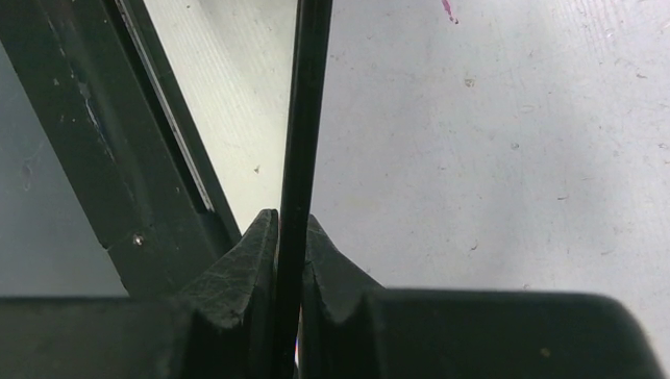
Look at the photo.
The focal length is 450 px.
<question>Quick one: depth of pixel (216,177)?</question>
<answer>34.7cm</answer>
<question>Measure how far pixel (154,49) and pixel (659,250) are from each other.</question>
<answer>34.0cm</answer>
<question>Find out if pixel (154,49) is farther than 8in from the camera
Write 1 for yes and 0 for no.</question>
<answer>1</answer>
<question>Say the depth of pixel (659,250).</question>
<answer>25.4cm</answer>
